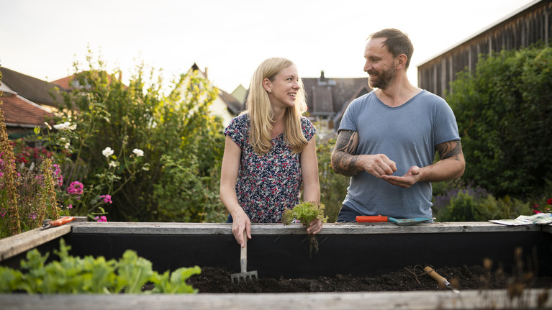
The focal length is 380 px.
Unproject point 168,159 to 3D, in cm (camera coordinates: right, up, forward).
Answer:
(-124, -5, 437)

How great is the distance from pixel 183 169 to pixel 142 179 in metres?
0.82

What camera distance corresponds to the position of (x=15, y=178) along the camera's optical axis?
2378mm

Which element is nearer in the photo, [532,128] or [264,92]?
[264,92]

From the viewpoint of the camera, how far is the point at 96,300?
34.4 inches

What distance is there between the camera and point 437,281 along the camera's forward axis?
5.60ft

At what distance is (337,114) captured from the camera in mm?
32033

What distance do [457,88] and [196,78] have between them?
5.07m

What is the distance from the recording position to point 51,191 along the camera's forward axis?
7.28ft

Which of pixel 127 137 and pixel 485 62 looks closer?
pixel 127 137

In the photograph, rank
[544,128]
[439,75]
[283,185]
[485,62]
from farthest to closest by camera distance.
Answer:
[439,75], [485,62], [544,128], [283,185]

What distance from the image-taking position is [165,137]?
186 inches

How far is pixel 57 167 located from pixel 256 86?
1.87 m

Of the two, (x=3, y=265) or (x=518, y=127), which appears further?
(x=518, y=127)

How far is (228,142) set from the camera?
2.05 m

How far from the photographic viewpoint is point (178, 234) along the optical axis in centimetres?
180

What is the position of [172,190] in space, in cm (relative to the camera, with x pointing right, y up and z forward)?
(-122, -41, 447)

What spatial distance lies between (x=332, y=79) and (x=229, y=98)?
10692 mm

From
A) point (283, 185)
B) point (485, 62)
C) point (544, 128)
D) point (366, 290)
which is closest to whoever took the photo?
point (366, 290)

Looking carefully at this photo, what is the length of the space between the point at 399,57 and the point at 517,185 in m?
4.38

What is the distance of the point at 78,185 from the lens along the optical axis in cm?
316

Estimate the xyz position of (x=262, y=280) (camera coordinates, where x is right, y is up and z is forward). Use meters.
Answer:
(-0.06, -0.56, 1.70)

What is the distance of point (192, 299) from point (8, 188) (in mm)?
1505
